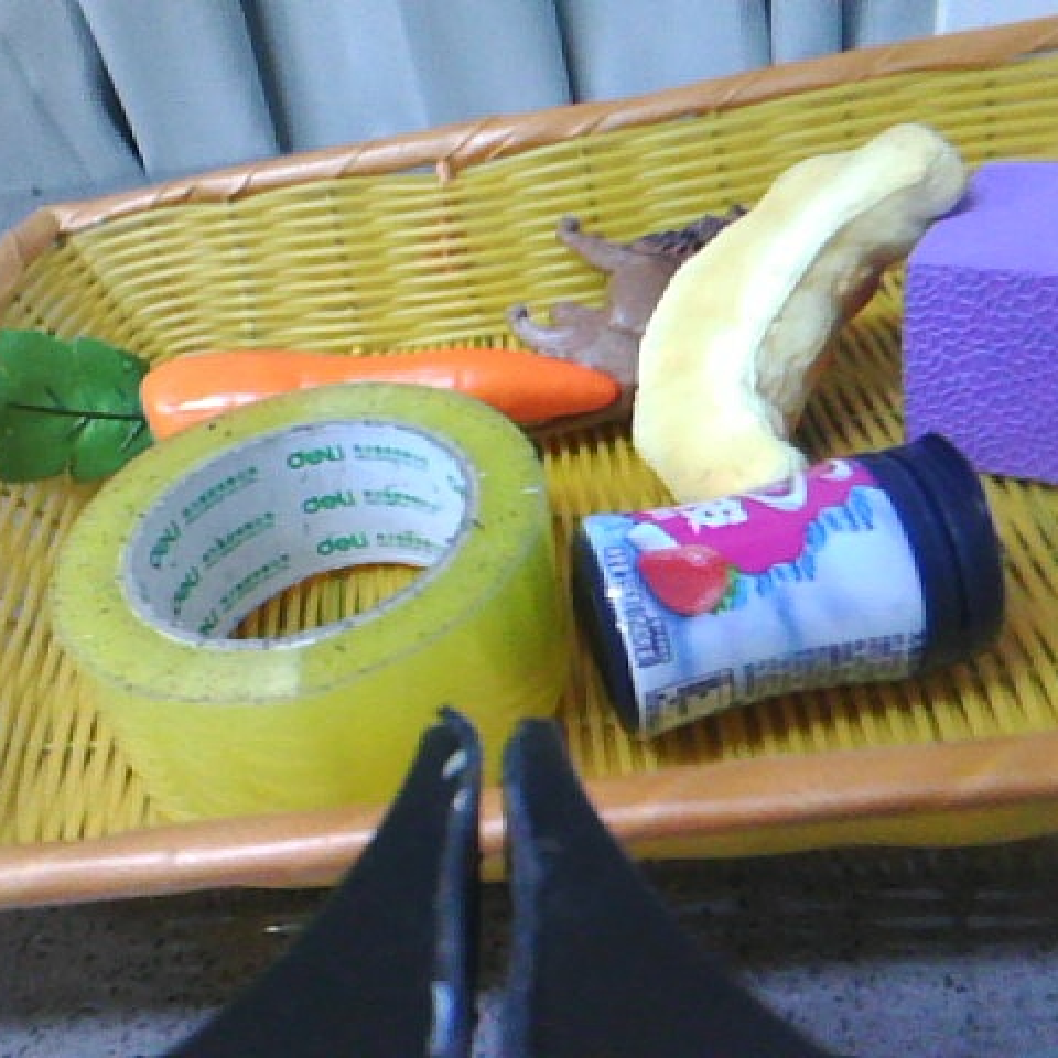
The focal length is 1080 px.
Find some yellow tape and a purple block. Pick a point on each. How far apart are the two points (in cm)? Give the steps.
Yellow tape: at (307, 483), depth ≈ 28.4 cm
Purple block: at (1037, 298), depth ≈ 25.2 cm
Difference across the image ≈ 17.9 cm
Depth difference = 28.4 − 25.2 = 3.2 cm
Distance = √(difference across the image² + depth difference²) = √(17.9² + 3.2²) = 18.2 cm
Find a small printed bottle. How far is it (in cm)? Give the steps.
Location: (851, 571)
Opposite edges: (592, 634), (997, 536)
Size in the image = √((997 − 592)² + (634 − 536)²) = 417 px
Physical size ≈ 8.3 cm
Depth = focal length × physical size ÷ size in the image = 1080 × 8.3 ÷ 417 = 21.5 cm
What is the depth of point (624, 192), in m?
0.37
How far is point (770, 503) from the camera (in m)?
0.23
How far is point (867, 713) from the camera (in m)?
0.24
